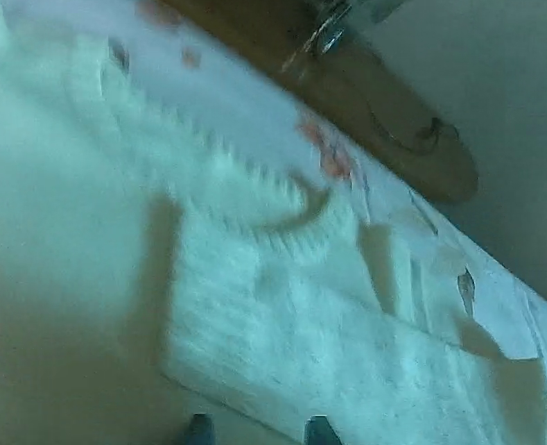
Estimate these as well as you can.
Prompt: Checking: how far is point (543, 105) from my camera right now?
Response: 1.032 m

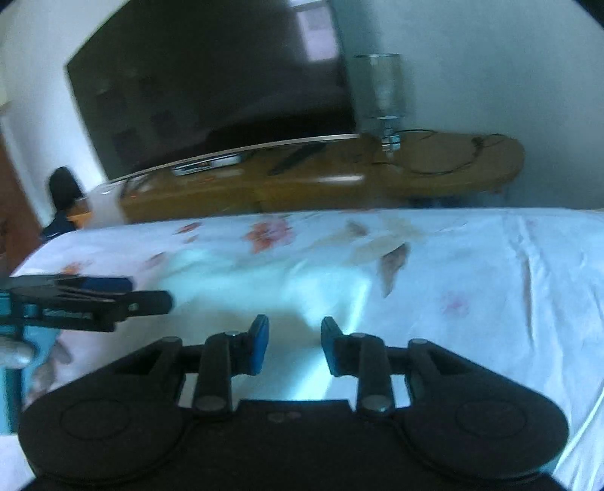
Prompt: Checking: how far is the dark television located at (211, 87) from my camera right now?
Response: 0.701 m

